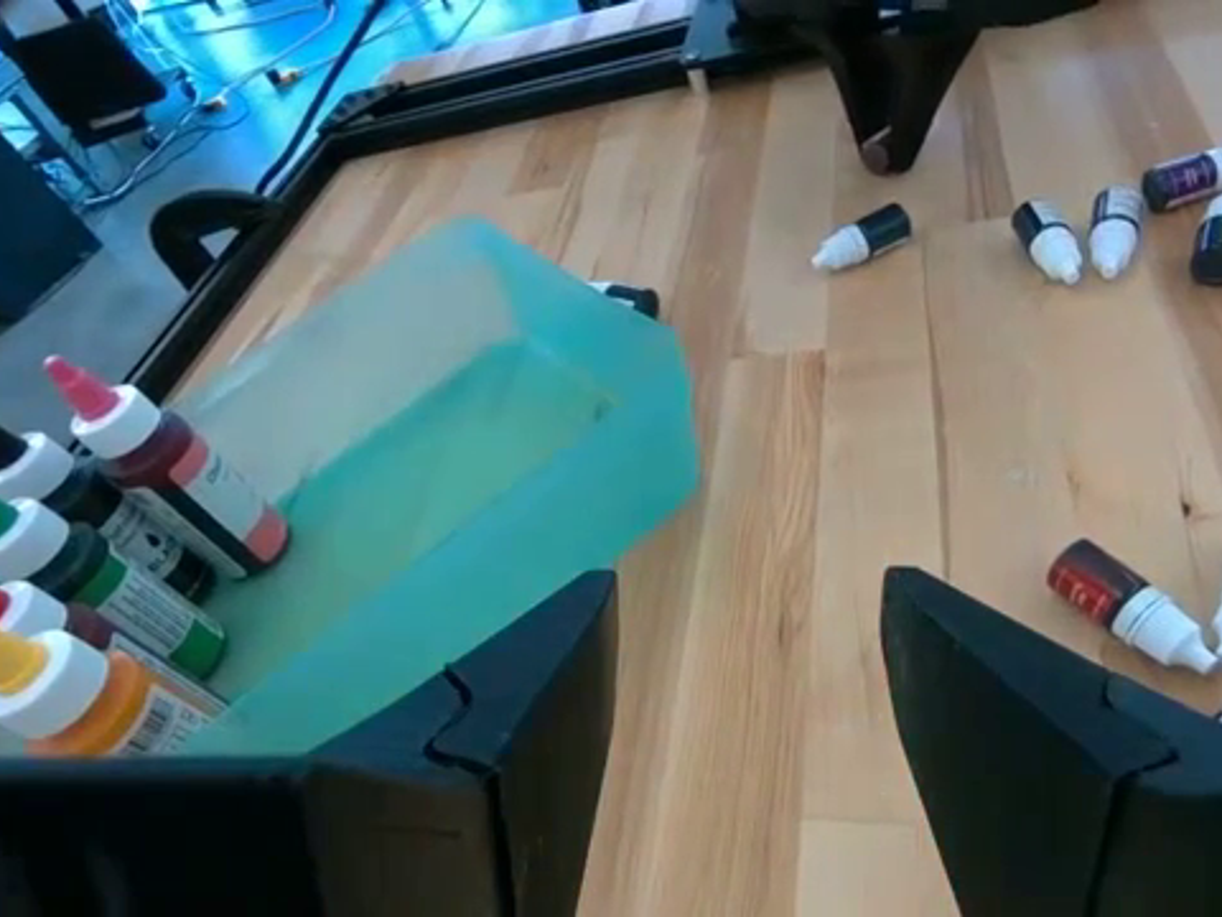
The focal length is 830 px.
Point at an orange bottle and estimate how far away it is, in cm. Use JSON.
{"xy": [72, 696], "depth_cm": 22.8}
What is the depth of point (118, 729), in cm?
23.6
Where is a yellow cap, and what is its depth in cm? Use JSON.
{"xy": [3, 658], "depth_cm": 22.1}
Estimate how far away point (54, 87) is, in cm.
310.6
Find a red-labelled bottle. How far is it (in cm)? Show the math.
Location: (169, 469)
Endpoints: (49, 357), (270, 565)
Span in the image = √((270 − 49)² + (565 − 357)²) = 303 px
Real span ≈ 11.8 cm
Distance = focal length × real span ÷ span in the image = 830 × 11.8 ÷ 303 = 32.3 cm
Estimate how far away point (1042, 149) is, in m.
0.418
